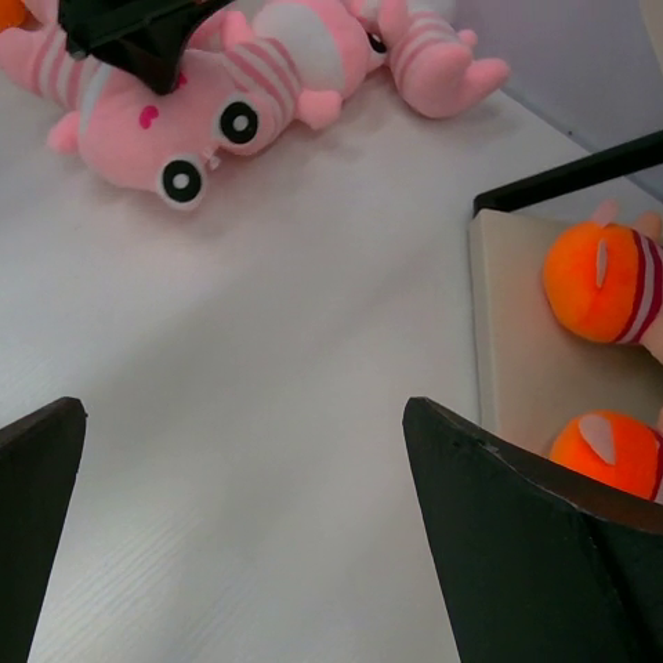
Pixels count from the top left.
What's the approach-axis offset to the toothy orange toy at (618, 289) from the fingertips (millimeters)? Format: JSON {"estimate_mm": 162}
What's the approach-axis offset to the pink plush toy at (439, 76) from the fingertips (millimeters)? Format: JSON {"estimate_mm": 384}
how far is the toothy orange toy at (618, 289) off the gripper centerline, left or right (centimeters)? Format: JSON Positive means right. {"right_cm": 23.5}
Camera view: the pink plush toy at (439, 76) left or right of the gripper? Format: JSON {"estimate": "right"}
